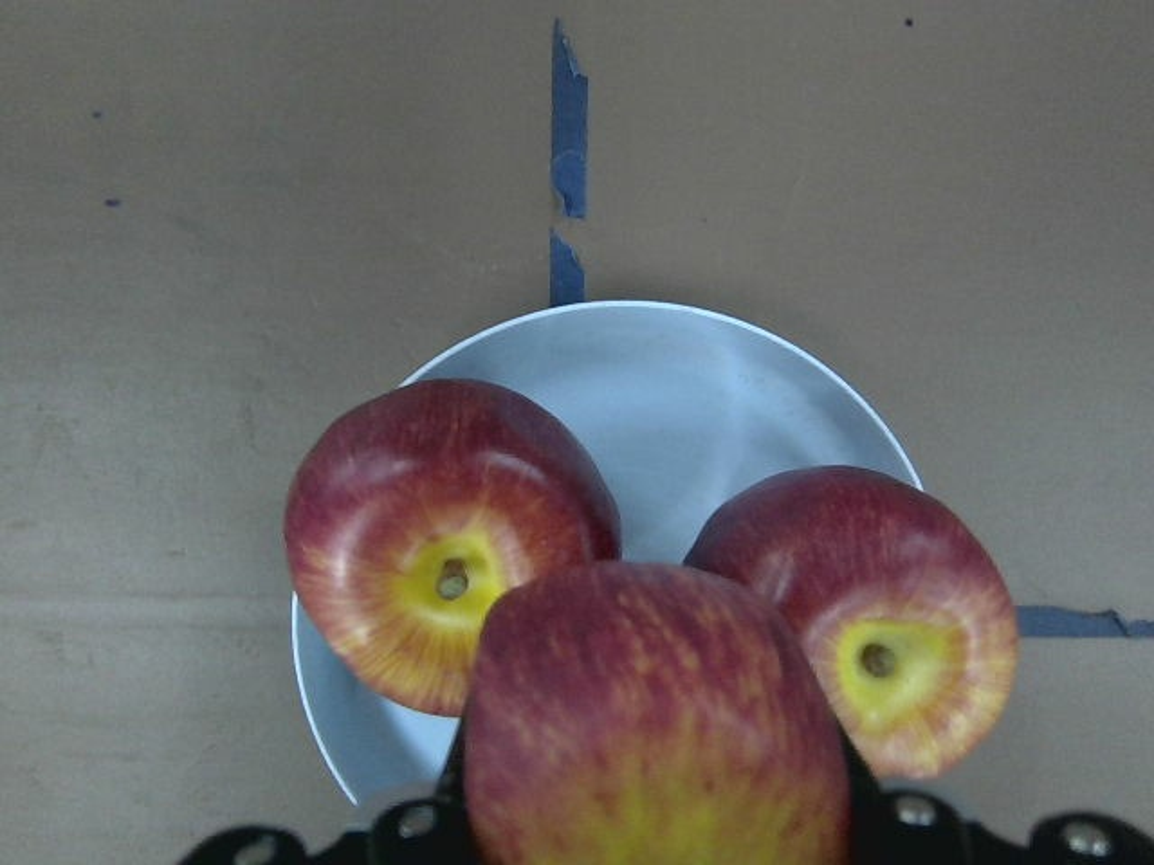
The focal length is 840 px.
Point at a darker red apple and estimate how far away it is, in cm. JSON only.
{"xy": [651, 721], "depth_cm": 11.4}
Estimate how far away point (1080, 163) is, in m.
0.241
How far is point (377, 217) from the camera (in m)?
0.237
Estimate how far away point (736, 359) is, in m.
0.233
